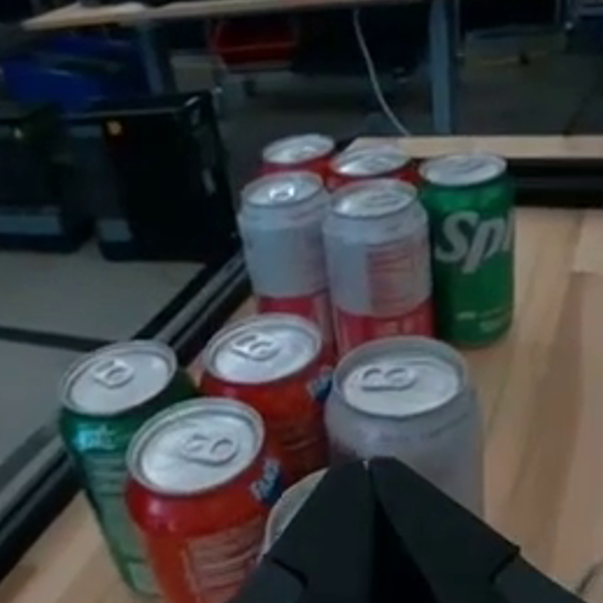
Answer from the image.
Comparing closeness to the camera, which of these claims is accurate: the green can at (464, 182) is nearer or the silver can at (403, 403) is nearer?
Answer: the silver can is nearer
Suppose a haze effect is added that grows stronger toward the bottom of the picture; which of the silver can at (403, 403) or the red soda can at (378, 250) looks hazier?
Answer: the silver can
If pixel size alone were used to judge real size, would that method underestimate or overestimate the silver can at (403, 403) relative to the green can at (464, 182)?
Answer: overestimate
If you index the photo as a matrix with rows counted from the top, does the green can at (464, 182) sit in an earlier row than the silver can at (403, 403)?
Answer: yes
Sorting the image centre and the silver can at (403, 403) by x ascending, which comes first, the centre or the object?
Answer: the centre
